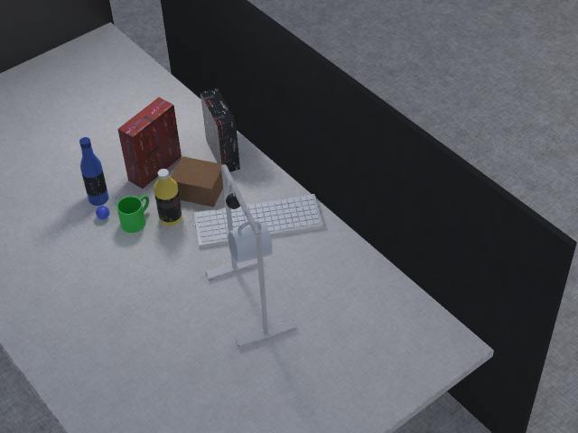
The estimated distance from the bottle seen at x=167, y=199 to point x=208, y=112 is 0.32 m.
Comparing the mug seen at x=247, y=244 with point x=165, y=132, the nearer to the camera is the mug seen at x=247, y=244.
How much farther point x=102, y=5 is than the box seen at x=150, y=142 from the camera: 0.58 m.
